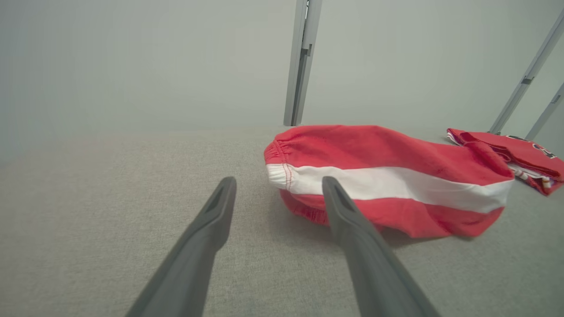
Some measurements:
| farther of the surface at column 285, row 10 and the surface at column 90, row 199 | the surface at column 285, row 10 |
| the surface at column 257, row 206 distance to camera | 23.2 centimeters |
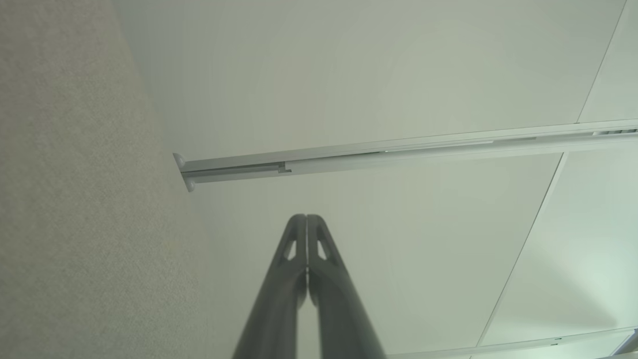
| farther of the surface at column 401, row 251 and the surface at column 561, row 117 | the surface at column 401, row 251 |
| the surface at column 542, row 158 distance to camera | 78.0 centimeters |
